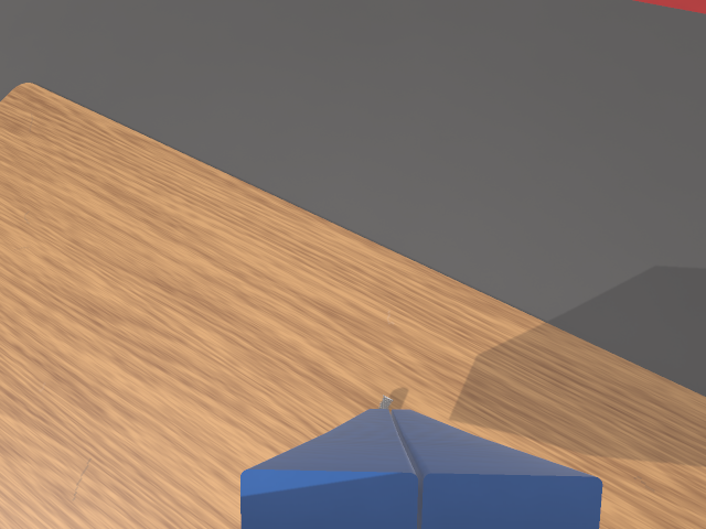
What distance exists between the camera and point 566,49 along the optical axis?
0.186 metres

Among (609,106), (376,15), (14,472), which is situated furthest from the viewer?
(376,15)

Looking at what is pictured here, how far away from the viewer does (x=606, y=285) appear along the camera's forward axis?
0.477 feet

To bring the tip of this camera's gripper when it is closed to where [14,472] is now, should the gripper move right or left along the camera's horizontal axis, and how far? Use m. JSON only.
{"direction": "left", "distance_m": 0.130}

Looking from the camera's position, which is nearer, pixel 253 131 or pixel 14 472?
pixel 14 472

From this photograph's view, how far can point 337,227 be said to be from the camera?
16.4 cm

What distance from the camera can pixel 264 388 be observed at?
14.3 centimetres

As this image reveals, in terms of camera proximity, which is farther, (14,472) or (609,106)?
(609,106)

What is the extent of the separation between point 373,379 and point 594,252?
0.312 feet

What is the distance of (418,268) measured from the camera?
15.4cm

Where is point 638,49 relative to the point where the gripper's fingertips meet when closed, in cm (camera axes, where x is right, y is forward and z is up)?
(11.9, 6.8, 14.7)

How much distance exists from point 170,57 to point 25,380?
16.5 centimetres

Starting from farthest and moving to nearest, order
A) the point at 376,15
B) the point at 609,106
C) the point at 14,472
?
the point at 376,15 → the point at 609,106 → the point at 14,472

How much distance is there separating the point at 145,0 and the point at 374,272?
0.212 meters

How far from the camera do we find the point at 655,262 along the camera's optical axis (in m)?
0.147

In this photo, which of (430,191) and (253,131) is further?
(253,131)

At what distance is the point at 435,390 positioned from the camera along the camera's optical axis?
13.8cm

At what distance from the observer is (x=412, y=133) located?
17.7cm

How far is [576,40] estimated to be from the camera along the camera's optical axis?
18.7cm

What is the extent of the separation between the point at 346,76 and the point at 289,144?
46 mm

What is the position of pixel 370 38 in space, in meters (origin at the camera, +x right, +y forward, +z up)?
(0.009, 0.200, 0.113)

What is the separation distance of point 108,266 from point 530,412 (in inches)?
6.75

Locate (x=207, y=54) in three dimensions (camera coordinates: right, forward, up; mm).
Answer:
(-75, 207, 109)

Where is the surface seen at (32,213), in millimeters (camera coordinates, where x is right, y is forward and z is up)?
(-145, 181, 23)

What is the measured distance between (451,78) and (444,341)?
0.122 m

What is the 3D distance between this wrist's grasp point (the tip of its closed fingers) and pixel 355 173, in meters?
0.107
